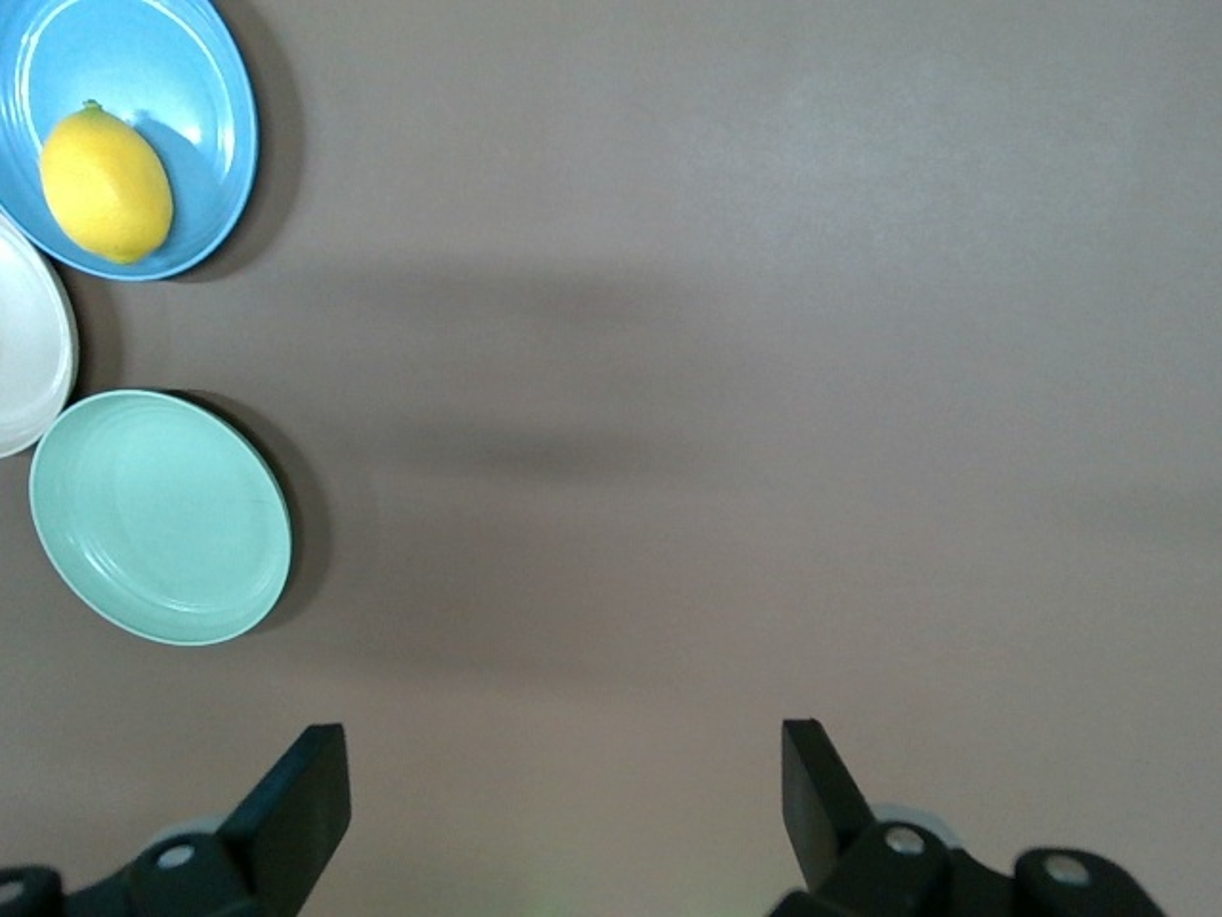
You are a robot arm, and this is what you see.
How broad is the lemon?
Approx. 0.069 meters.

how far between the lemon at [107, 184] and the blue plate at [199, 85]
Approx. 0.087 meters.

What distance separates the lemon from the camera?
Approx. 0.425 meters.

